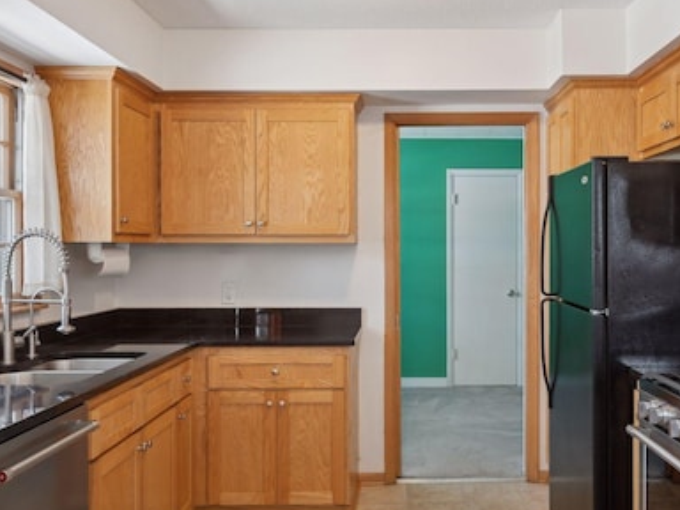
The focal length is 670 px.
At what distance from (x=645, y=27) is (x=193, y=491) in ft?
9.62

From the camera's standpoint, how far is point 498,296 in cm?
602

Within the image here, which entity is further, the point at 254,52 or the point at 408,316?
the point at 408,316

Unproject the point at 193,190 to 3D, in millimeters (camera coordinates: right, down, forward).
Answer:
(-738, -331, 3538)

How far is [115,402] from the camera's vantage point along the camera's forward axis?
2374 millimetres

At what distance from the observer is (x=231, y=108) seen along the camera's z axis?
3.52 m

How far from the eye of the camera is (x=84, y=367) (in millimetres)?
2844

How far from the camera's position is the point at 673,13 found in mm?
2459

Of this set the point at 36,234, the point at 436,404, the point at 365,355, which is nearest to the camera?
the point at 36,234

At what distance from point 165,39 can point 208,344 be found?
1.55m

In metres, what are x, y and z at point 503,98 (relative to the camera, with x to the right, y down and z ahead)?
(0.89, -0.85, 3.54)

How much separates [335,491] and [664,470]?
1.69m

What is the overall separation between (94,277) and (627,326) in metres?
2.63

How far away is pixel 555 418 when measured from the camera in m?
2.91

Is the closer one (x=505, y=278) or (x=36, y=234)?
(x=36, y=234)

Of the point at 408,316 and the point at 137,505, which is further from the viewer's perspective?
the point at 408,316

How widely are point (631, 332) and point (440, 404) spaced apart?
347 centimetres

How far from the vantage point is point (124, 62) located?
3.05 m

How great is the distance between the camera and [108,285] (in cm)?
377

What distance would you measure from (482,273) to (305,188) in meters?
2.99

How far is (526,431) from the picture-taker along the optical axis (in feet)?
12.2

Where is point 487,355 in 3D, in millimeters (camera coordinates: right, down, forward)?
(1381, 933, 6085)

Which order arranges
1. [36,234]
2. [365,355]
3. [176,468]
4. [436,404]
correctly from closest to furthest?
[36,234]
[176,468]
[365,355]
[436,404]
